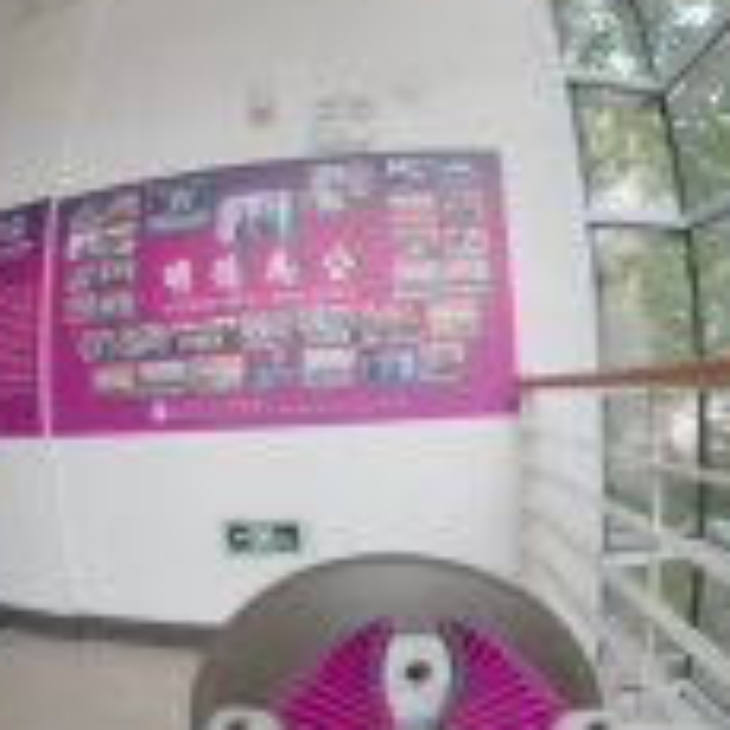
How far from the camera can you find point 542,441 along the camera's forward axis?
7.566 ft

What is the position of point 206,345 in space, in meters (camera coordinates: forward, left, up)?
(2.401, 0.705, 0.092)

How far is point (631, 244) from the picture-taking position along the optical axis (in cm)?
241.6

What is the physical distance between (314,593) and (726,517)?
214.1 cm

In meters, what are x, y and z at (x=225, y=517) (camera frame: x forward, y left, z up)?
(2.384, 0.639, -0.671)

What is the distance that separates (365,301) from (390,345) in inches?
8.62

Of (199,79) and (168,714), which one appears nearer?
(168,714)

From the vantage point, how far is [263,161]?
2.414 metres

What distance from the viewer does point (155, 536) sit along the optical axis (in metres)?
2.404

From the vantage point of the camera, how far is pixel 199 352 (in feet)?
7.879

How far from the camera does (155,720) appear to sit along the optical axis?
1.719m

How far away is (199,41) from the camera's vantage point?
2472 millimetres

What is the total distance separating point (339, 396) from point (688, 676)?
244.2cm

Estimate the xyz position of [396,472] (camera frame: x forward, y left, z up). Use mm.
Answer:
(2348, -132, -459)

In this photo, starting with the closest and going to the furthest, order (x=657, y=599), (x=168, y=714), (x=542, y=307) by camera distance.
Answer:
(x=657, y=599)
(x=168, y=714)
(x=542, y=307)

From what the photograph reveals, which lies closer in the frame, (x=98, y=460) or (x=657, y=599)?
(x=657, y=599)

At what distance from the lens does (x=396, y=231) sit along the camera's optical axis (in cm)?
236.6

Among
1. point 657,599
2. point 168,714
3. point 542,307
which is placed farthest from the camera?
point 542,307

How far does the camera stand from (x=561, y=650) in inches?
38.77

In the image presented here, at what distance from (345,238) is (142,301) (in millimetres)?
974

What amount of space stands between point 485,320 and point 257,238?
106.4 centimetres

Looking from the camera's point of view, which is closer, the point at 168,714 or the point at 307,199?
the point at 168,714

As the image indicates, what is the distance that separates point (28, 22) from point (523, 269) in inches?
141.96
